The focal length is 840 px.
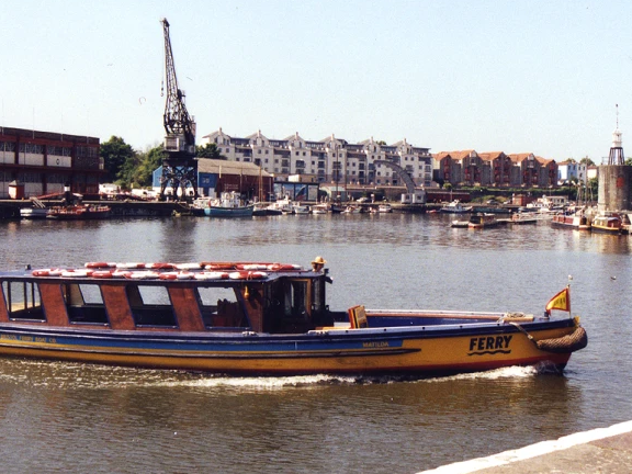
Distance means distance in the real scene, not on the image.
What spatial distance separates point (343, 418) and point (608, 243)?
2445 inches

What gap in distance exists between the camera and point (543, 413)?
1643 cm

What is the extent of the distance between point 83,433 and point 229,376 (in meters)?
4.02

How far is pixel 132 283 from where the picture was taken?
62.8 feet

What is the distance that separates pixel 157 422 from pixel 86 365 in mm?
4382

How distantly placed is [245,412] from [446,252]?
4405 centimetres

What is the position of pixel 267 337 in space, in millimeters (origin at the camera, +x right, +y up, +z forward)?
(-1042, -2149, 18102)

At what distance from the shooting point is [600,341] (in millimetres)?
24251

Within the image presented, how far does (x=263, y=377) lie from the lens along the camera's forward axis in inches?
721

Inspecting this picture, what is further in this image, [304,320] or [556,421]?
[304,320]

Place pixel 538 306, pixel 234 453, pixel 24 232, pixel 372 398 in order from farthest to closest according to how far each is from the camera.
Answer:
pixel 24 232
pixel 538 306
pixel 372 398
pixel 234 453

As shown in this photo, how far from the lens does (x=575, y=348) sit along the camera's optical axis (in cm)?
1841

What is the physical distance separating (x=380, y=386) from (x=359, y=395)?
0.72 meters

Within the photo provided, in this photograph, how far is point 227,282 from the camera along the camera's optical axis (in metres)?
18.4

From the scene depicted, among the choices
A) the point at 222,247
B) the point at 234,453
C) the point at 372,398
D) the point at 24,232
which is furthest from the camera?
the point at 24,232

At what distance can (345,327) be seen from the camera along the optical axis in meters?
19.5

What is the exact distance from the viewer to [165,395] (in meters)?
17.6

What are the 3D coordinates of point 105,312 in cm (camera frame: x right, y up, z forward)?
(-485, -174, 1968)

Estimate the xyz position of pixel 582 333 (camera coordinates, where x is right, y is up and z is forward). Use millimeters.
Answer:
(5913, -2135, 18588)

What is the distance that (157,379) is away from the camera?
61.2 ft

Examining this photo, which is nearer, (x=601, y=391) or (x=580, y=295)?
(x=601, y=391)

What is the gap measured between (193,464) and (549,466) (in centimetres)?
605

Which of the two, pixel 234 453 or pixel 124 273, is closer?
pixel 234 453
